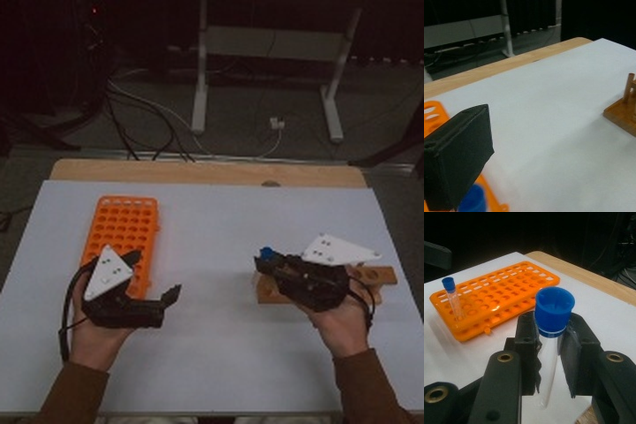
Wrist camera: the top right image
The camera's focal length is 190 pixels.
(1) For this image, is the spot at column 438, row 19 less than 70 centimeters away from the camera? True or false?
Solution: False.
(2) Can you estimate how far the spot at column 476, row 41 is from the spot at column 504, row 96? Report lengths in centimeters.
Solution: 201.0
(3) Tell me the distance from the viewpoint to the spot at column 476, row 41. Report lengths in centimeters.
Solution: 219.8
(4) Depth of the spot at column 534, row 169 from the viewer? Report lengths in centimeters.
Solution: 25.3
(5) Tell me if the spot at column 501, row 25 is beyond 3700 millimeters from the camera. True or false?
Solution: False.
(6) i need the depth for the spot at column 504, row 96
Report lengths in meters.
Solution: 0.383
